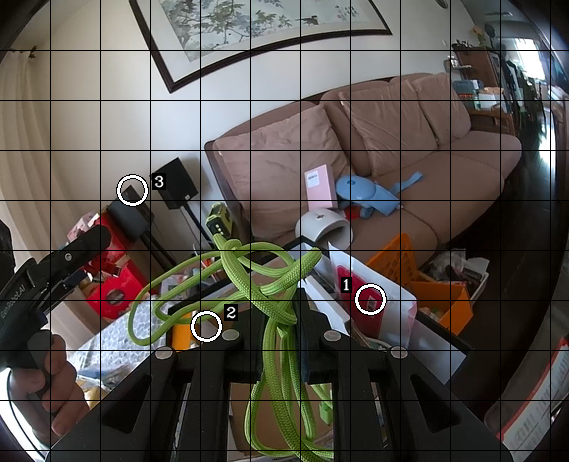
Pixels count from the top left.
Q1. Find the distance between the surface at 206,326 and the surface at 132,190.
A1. About 92.1 centimeters

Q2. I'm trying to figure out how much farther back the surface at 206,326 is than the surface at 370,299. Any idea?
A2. About 7.7 centimeters

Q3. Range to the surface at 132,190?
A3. About 89.9 centimeters

